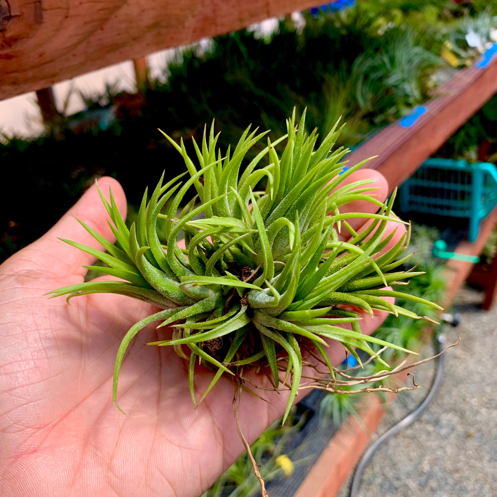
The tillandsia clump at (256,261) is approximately 0.115 m in width.
